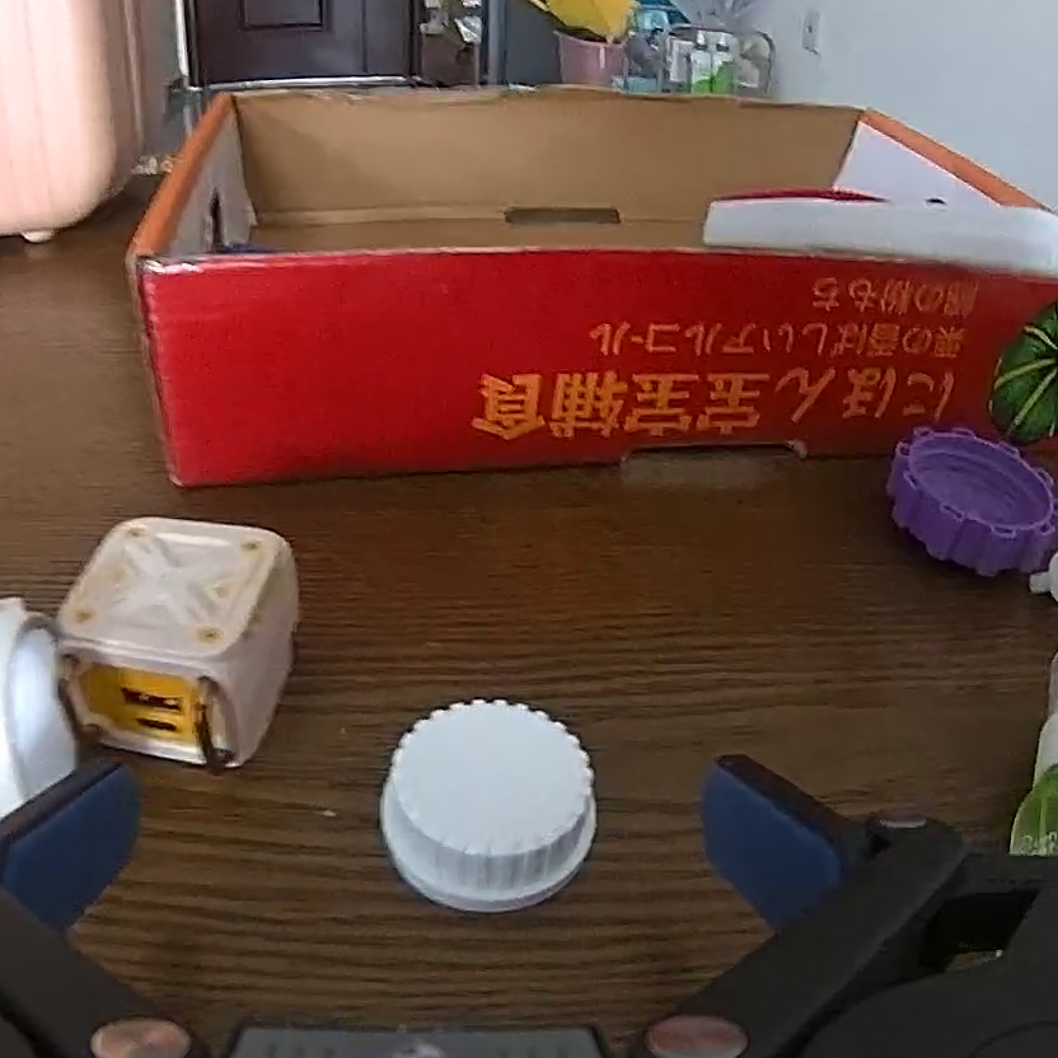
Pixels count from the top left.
Q1. I'm about to grab the round white ribbed cap located at [487, 813]. How wide is it (m)? Use a full sentence.
A1. Width-wise, the round white ribbed cap located at [487, 813] comes in at 0.038 metres.

Q2. How far back from the lens is the round white ribbed cap located at [487, 813] (m)? Use a full sentence.
A2. Measured from the camera, the round white ribbed cap located at [487, 813] is 0.164 metres away.

Q3. What's the distance between the red cardboard box located at [402, 280] and the round white ribbed cap located at [487, 813] (m)? Use a full sentence.
A3. The actual distance between the red cardboard box located at [402, 280] and the round white ribbed cap located at [487, 813] is close to 0.132 metres.

